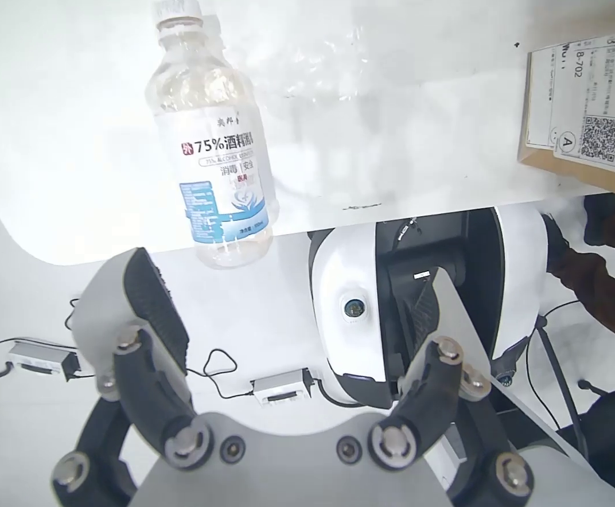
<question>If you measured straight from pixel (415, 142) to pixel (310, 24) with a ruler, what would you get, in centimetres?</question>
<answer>12.4 cm.</answer>
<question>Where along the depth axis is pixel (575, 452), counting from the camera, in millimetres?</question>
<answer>444 mm.</answer>
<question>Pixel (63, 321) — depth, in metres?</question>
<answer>1.020 m.</answer>
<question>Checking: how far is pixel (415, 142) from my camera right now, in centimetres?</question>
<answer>24.1 cm.</answer>
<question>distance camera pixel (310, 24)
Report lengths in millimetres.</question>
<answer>194 mm.</answer>
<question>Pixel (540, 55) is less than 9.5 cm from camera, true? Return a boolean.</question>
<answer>False</answer>
